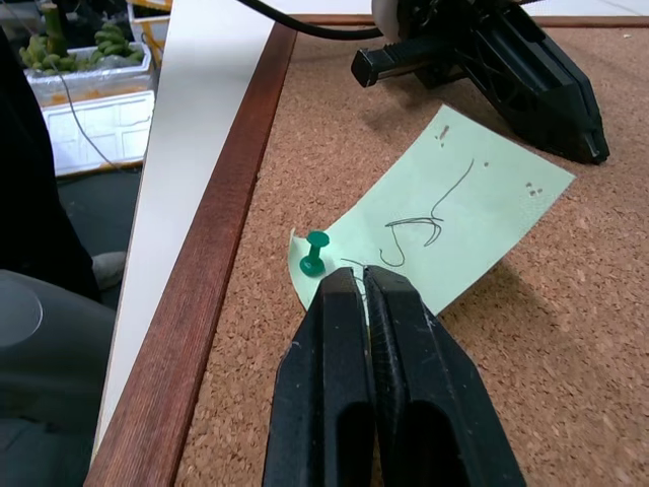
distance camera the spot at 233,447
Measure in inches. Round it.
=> Approximately 3 in.
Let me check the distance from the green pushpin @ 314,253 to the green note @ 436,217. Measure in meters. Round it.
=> My estimate is 0.04 m.
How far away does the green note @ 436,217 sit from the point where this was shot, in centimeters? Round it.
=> I'd estimate 12 cm.
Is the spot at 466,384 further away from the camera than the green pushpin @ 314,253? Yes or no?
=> No.
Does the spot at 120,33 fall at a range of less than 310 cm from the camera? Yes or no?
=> Yes.
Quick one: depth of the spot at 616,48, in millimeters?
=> Looks like 251 mm.
